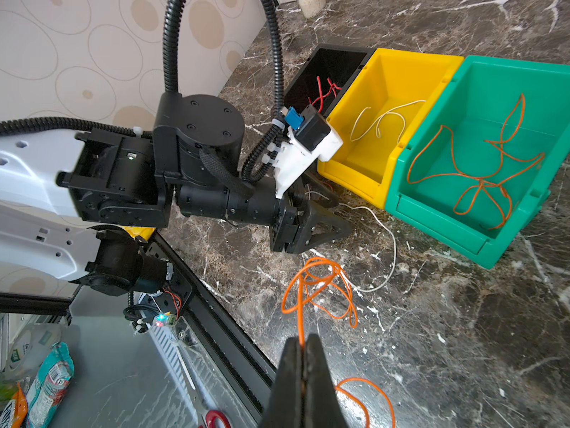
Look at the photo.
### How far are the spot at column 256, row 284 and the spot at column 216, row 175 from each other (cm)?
23

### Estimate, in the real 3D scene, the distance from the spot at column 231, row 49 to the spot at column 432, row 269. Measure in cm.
80

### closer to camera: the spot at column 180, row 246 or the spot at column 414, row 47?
spot at column 414, row 47

